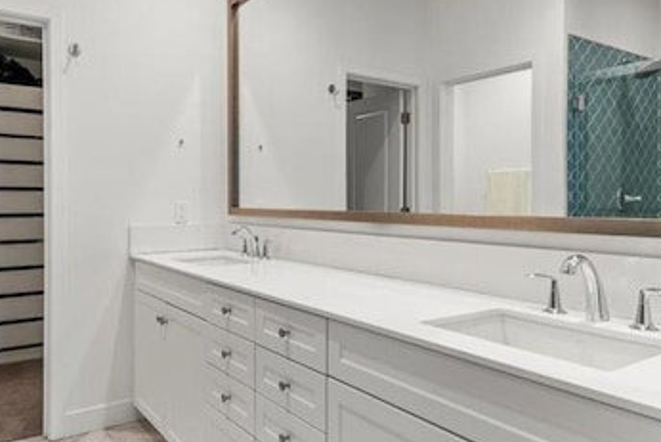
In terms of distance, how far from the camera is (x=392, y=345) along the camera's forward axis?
1.33m

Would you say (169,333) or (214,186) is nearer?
(169,333)

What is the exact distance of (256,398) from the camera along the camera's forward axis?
182 cm

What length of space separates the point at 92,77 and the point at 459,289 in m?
2.10

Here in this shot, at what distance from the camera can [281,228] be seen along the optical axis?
9.33 feet

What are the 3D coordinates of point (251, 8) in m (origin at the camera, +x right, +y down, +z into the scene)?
(-0.45, -1.18, 3.00)

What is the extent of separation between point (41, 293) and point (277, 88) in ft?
8.66

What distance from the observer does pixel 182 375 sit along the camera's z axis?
2328 millimetres

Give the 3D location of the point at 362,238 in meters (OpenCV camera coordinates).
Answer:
(0.13, 0.07, 2.35)

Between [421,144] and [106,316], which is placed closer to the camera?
[421,144]

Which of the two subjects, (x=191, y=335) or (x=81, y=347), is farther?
(x=81, y=347)

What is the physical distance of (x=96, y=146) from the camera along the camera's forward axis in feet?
9.12

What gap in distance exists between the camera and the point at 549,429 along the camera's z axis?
1.02 meters

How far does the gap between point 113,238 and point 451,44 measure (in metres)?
1.95

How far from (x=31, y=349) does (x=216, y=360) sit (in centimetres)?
281

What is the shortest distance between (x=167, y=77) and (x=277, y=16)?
716 millimetres

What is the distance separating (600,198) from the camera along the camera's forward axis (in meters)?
1.57

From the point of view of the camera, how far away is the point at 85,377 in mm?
2796

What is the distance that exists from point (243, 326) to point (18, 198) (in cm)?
304

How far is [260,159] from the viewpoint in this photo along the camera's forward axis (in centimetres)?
300

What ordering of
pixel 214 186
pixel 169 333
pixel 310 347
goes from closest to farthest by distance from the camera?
pixel 310 347 < pixel 169 333 < pixel 214 186

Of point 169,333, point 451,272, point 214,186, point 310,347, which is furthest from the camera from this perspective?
point 214,186

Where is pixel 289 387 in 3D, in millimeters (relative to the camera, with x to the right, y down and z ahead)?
(-129, 497, 1680)
